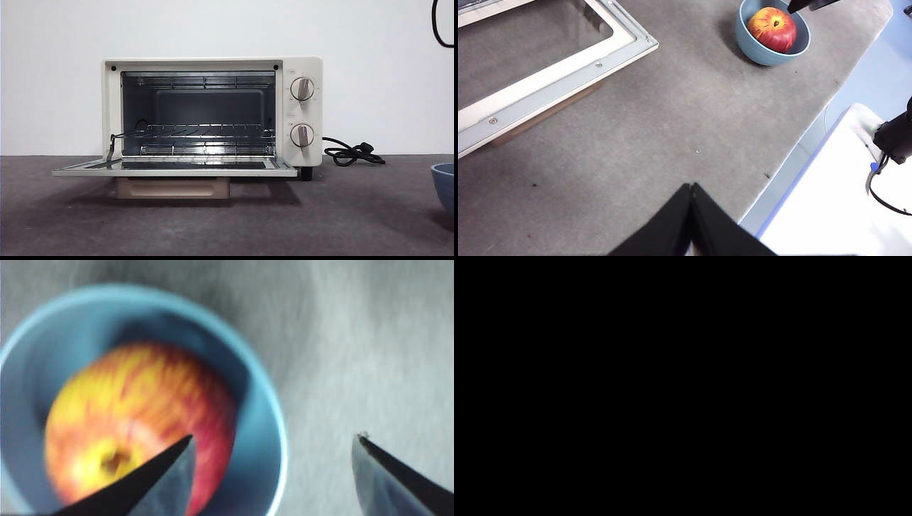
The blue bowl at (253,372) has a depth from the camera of 0.162 metres.
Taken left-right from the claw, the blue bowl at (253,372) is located 0.010 metres left.
